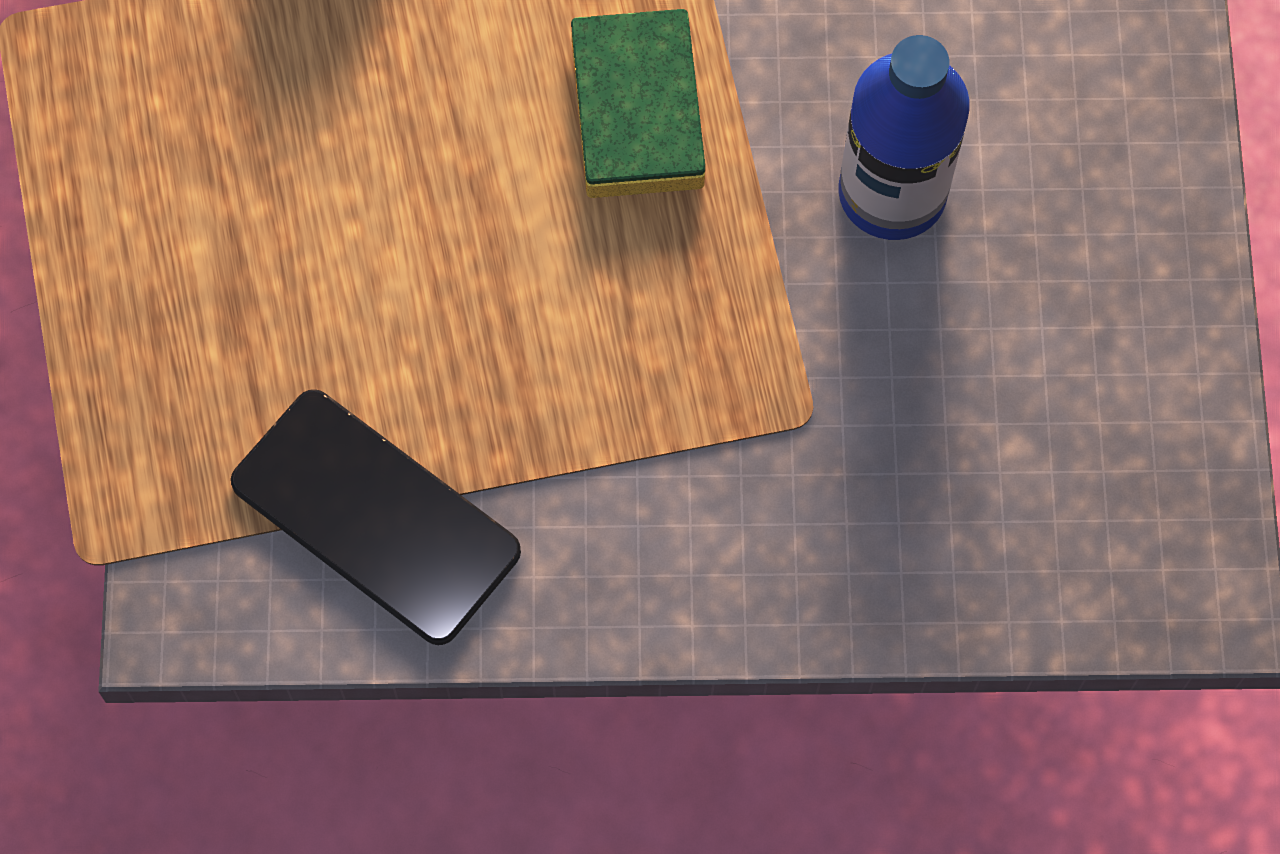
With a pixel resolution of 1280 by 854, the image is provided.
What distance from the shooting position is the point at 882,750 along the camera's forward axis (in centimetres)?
217.1

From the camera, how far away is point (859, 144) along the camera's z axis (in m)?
1.521

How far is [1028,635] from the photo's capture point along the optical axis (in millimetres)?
1523

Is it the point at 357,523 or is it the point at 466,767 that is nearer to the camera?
the point at 357,523

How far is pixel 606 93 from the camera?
160.2cm

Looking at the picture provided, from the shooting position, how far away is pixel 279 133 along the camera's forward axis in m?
1.619

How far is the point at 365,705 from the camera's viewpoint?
218.1cm

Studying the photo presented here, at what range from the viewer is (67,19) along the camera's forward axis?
1.644 m

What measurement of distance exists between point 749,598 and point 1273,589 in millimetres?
281

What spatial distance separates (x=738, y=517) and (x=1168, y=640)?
23.9cm

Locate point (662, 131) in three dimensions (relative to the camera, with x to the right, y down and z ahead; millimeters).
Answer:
(13, -165, 1594)

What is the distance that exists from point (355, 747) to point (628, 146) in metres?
0.734

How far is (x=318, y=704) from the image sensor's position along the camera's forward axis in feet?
7.156

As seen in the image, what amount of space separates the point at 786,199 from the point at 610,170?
10.3 centimetres

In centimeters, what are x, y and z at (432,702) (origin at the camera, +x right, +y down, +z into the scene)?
(-15.9, 21.0, 218.2)

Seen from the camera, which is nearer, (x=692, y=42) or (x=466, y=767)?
(x=692, y=42)
